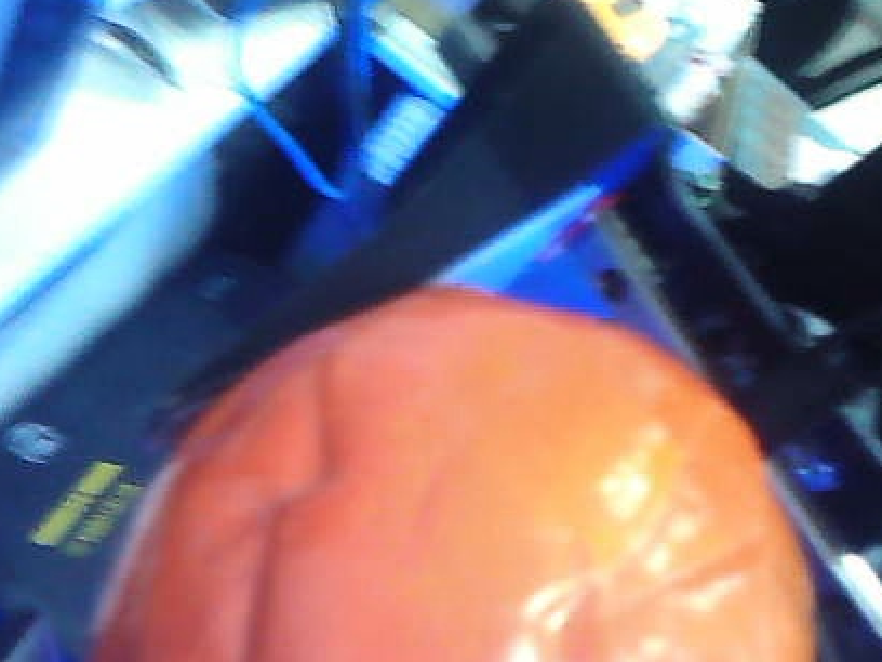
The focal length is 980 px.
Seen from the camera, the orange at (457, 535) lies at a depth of 8 cm.
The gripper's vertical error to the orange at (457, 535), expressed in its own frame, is 2 cm up.
